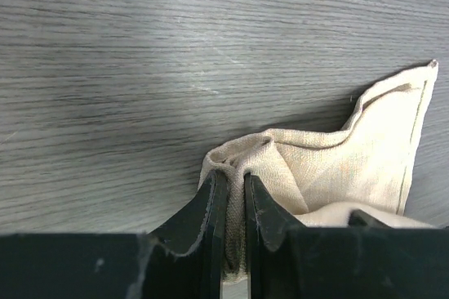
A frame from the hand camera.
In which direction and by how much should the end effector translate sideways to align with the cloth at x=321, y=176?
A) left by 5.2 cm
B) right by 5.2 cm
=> B)
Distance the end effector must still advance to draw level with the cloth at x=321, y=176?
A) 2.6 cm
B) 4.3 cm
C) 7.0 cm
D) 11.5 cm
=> A)
